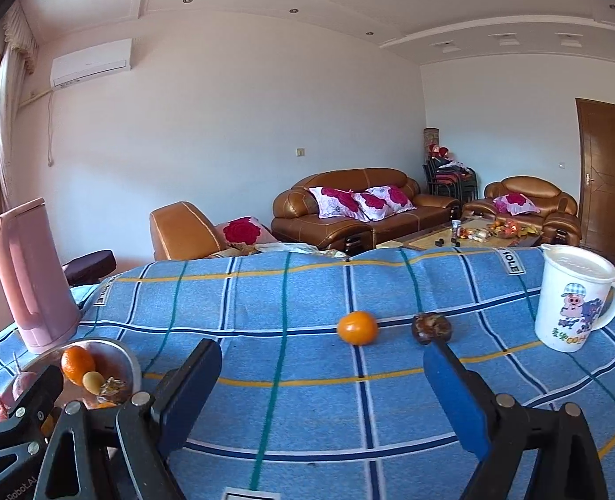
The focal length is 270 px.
Give the pixel coordinates of the loose dark fruit. Answer 'none' if you can't see it.
=> (432,327)
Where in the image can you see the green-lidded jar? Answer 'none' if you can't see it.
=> none
Which is the more distant of the worktop @ (318,404) and point (338,90)? Answer 'none' if you can't see it.
=> Point (338,90).
Check if point (212,473) is closer to camera than point (298,263). Answer yes or no.
=> Yes.
Distance from camera: which is greater, point (377,51) or the loose orange? Answer 'none' if you can't see it.
=> Point (377,51).
How far is point (308,186) from me, looking through this camera? Roughly is fine. Write numbers in words.
=> Two hundred sixty-seven centimetres.
